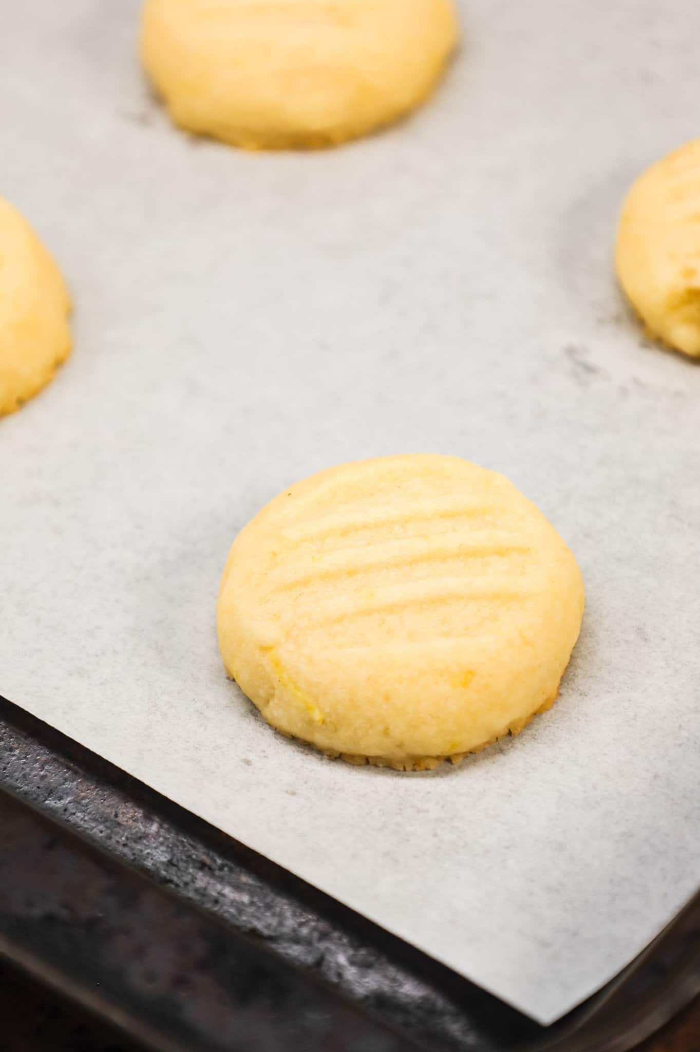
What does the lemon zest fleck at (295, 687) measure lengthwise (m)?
around 0.012 m

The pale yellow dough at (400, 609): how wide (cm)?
About 5.0 cm, judging by the image.

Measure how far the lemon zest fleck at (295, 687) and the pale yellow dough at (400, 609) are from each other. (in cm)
I'd say 1.8 cm.

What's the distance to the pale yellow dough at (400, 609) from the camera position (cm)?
22.7 cm, roughly.

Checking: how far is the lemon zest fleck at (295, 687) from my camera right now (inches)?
Maybe 8.9 in.

